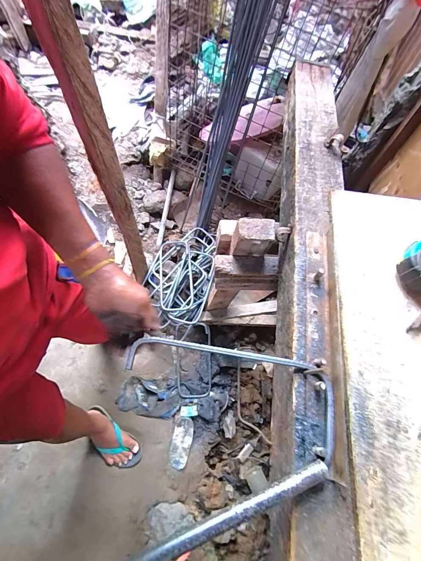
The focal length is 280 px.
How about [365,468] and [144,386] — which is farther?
[144,386]

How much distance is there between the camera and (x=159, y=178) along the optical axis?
143.5 cm

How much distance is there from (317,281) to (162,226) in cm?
101.0

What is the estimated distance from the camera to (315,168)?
58.3 centimetres

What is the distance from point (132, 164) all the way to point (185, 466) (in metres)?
1.397

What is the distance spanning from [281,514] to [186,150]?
4.649 ft

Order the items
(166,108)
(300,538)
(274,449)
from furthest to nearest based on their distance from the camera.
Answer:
(166,108) > (274,449) > (300,538)

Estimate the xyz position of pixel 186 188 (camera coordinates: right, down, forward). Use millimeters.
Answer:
(-122, -475, 1448)

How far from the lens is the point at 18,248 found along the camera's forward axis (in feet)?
1.116

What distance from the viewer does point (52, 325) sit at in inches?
19.90

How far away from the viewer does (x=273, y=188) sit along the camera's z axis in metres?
1.215

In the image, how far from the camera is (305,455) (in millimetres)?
380

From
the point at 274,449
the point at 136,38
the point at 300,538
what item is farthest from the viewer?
the point at 136,38

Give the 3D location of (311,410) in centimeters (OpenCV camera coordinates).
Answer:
(14.4, 18.5, 40.0)

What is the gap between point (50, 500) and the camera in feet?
3.191

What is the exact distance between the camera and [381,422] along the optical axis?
393mm

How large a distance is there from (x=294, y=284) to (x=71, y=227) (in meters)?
0.359

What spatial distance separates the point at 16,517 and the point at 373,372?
4.059 feet

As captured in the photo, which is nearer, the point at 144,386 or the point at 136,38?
the point at 144,386

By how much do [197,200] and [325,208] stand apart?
0.945 m

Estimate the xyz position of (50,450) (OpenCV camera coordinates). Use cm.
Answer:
(-59.1, 62.7, 103.3)

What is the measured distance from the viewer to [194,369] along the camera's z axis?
1.203 m

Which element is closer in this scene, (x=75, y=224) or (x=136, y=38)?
(x=75, y=224)
